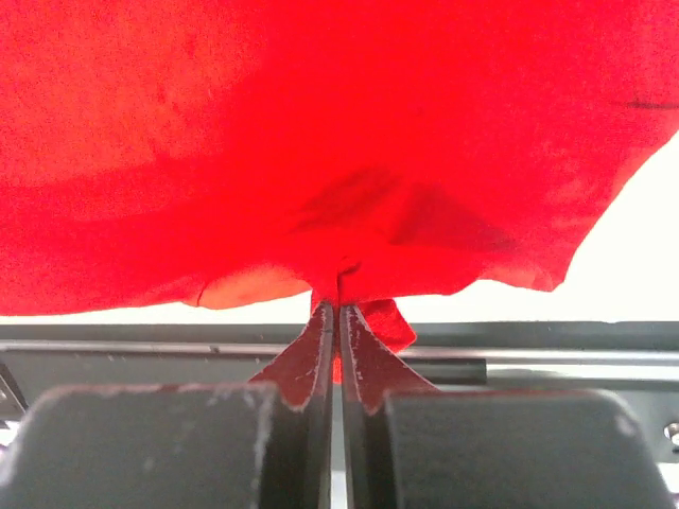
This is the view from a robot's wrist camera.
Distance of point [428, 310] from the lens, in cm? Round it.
30 cm

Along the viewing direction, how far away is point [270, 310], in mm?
325 mm

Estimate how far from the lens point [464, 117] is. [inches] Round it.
8 in

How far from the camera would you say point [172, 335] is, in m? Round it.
0.36 m

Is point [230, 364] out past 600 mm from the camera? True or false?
false

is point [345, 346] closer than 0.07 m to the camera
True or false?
false

